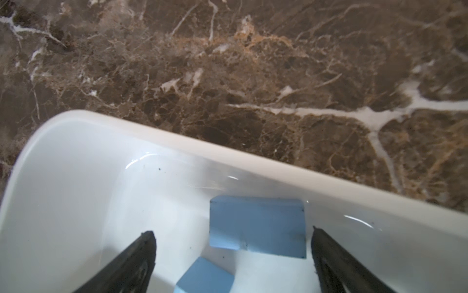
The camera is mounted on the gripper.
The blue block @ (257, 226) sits ten centimetres from the camera.
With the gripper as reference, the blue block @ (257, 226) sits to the right.
